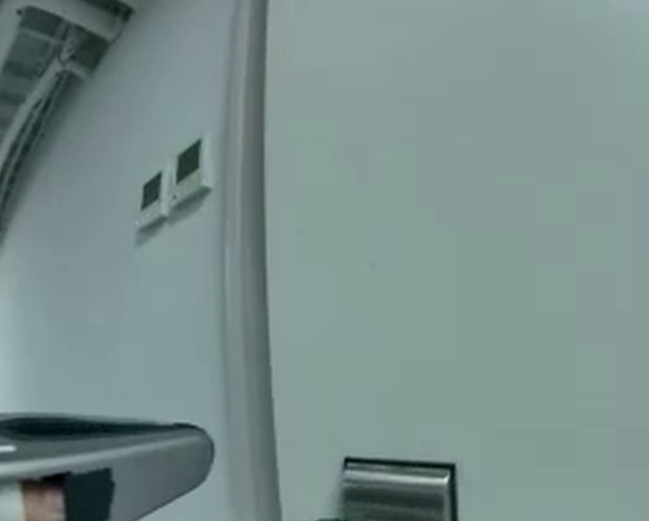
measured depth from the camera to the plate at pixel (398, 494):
18 cm.
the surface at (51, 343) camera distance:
88 cm.
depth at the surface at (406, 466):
19 cm.
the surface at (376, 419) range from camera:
21 cm.
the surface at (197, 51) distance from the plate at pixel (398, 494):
67 cm.
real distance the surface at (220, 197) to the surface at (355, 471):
36 cm.
